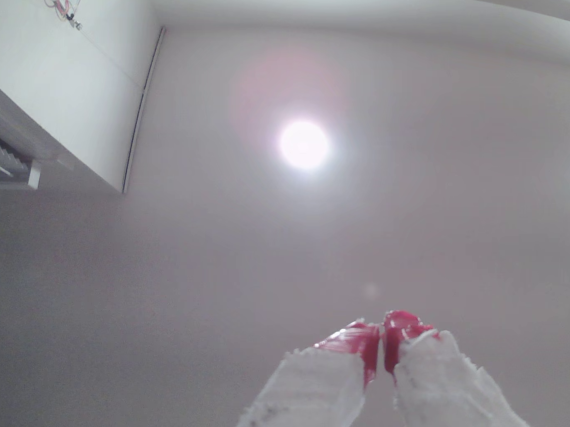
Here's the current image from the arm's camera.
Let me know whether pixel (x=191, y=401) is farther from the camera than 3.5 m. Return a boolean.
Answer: false
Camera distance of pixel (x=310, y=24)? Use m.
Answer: About 1.65 m.
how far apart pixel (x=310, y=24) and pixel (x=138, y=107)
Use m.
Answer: Somewhere around 0.64 m.
